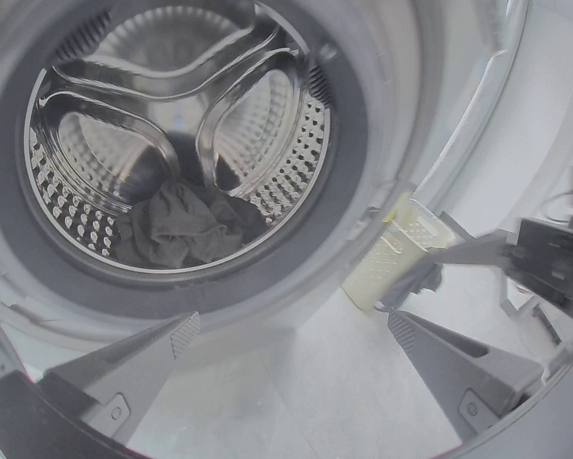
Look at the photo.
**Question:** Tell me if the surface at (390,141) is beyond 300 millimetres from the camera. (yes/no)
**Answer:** no

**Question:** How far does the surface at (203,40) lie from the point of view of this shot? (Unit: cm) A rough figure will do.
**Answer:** approx. 22 centimetres

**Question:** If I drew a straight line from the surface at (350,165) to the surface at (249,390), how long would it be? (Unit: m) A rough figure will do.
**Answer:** approx. 0.53 metres

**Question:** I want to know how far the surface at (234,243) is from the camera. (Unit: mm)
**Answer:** approx. 296 millimetres

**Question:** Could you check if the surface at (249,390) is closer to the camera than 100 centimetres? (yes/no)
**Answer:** yes

